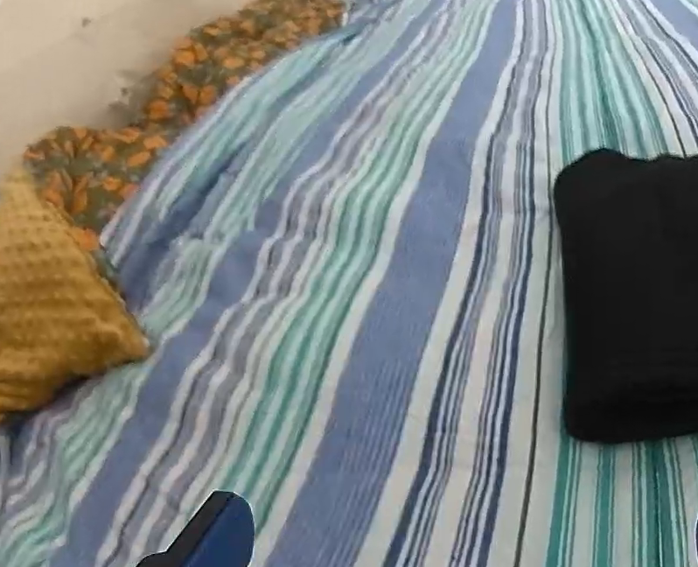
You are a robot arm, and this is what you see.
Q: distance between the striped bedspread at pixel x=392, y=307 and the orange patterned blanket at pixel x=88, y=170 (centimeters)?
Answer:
57.4
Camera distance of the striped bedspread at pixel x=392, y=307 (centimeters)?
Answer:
38.0
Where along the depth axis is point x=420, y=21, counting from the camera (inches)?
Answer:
44.7
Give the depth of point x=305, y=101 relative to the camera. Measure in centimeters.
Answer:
84.3
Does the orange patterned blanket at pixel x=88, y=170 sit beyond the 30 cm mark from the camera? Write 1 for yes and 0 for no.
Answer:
1
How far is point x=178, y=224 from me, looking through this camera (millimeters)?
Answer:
662
